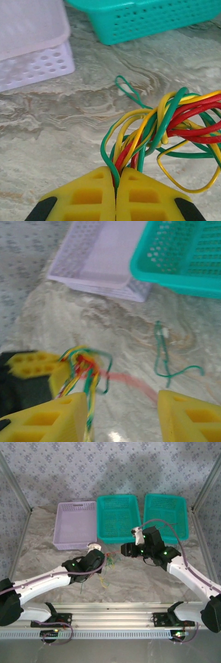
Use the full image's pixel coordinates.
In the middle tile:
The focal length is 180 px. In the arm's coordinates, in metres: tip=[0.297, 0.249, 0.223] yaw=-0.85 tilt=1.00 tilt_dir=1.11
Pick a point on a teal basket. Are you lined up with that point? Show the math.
Teal basket: pixel (202, 257)
Going straight down, the gripper lands at: (196, 409)
Error right in the image: about 0.060 m
Error up in the image: about 0.250 m
Image right, in the arm's axes = (cos(yaw), sin(yaw)) = (cos(-0.85), sin(-0.85)) = (0.660, -0.751)
Image up, in the arm's axes = (-sin(yaw), cos(yaw)) = (0.751, 0.660)
Move = error right * image right + error up * image up = 0.060 * (0.660, -0.751) + 0.250 * (0.751, 0.660) = (0.227, 0.120) m
Goal = tip + move = (0.297, 0.249) + (0.227, 0.120) = (0.524, 0.369) m
Length of the move = sqrt(0.227^2 + 0.120^2) = 0.257 m
Lined up (within 0.02 m)? 0.257 >= 0.02, so no
